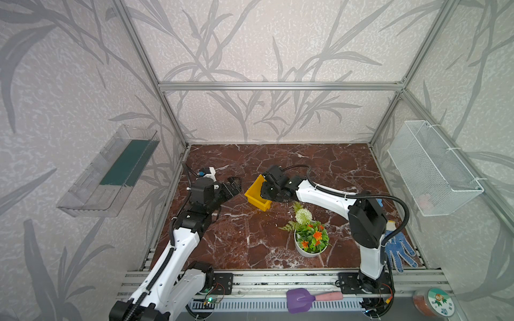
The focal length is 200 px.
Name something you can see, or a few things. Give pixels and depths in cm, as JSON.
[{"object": "potted artificial flowers", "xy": [312, 236], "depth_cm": 68.5}, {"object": "purple pink toy spatula", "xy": [299, 300], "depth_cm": 70.6}, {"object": "white wire mesh basket", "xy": [438, 187], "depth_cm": 77.9}]
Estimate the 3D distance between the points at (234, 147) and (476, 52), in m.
1.105
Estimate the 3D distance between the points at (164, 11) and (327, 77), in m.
0.731
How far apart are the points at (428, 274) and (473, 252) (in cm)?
20.3
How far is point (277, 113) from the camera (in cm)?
111.7
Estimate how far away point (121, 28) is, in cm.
75.1
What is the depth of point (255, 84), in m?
0.979
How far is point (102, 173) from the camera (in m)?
0.667
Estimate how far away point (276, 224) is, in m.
0.909
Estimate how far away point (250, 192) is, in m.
0.935
